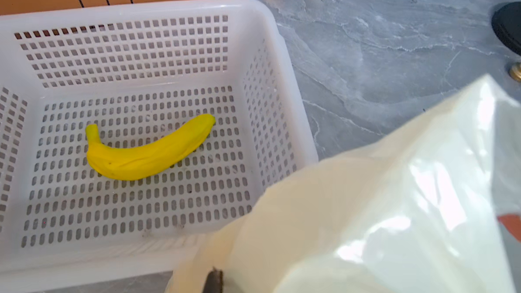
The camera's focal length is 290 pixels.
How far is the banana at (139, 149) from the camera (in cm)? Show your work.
Real size ≈ 13.0 cm
Opposite edges: (87, 154), (201, 144)
Size in pixels = sqrt((201 - 87)^2 + (154 - 144)^2) = 114 px
Distance = focal length * real size / size in pixels = 290 * 13.0 / 114 = 33.1 cm
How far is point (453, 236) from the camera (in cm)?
6.5
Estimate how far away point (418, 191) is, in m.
0.063
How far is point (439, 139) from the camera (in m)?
0.064
